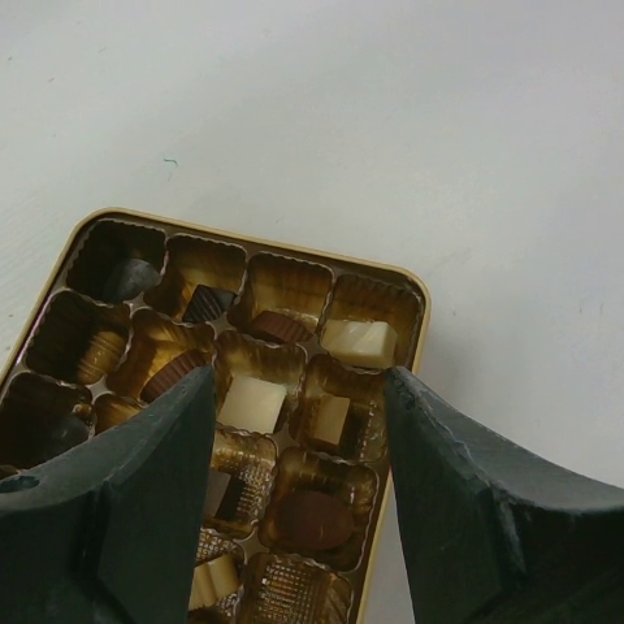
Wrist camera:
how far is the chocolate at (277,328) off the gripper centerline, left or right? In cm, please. left 1.1
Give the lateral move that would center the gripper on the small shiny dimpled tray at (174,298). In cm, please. left 6.5
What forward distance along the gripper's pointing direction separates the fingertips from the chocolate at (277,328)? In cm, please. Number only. 8.7
